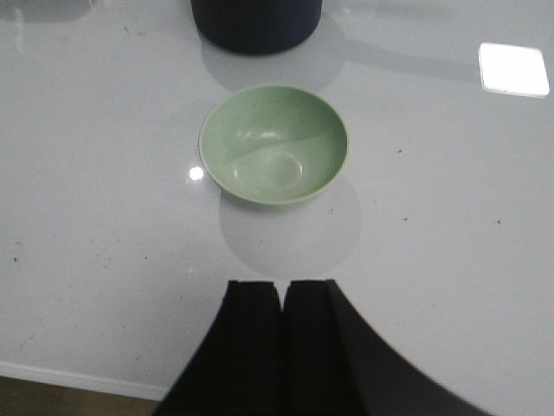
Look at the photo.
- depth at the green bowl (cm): 45
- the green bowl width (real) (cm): 13
